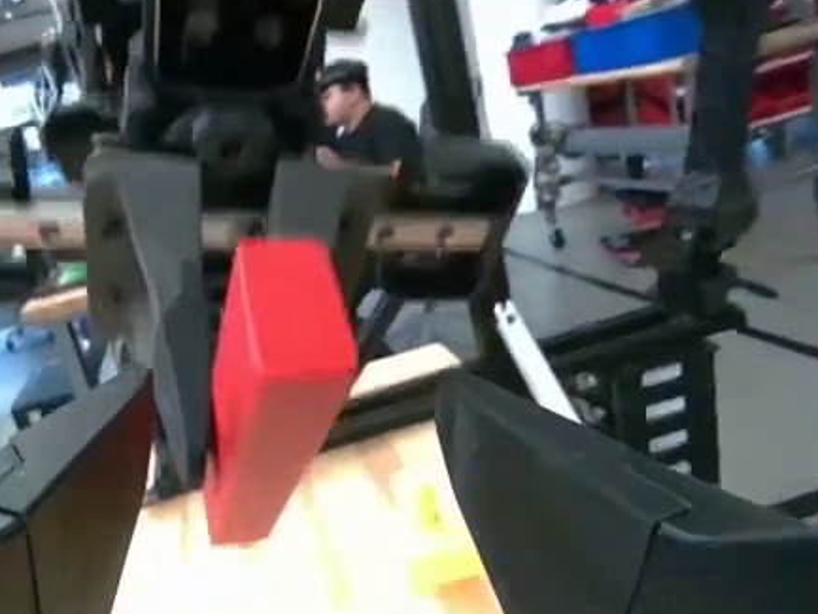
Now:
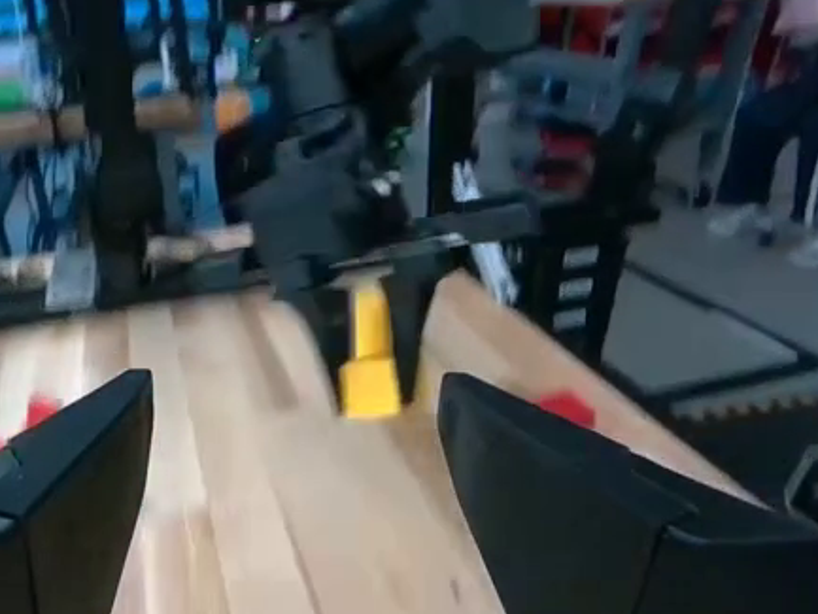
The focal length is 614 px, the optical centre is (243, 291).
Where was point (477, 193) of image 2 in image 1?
[526, 331]
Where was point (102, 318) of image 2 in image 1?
[167, 508]
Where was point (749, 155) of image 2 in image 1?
out of view
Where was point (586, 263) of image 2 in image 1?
[669, 379]
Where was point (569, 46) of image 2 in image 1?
[636, 114]
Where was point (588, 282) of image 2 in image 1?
[678, 401]
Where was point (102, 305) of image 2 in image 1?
[164, 494]
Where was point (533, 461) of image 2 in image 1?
on the gripper
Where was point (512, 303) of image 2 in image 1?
hidden
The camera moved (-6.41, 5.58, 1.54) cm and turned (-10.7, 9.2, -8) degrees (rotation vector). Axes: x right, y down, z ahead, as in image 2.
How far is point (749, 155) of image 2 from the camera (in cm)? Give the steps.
Match in image 1: out of view, so can't triangulate
Estimated depth ≈ 232.9 cm
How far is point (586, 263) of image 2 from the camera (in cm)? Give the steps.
Match in image 1: (669, 379)
Lens distortion: small
With the camera's turn undone = (669, 379) rotated by (10.7, -9.2, 8) degrees = (525, 307)
Shift in x = 525 − 586 = -61 px
Pixels from centre = 525 − 243 = 282 px
Depth = (focal length × move right − pixels from centre × move ahead) / shift = (614 × (-6.41) − 282 × 1.54) / (-61) = (-3935.74 − 434.28) / (-61) = -4370.02 / (-61) = 71.6 cm
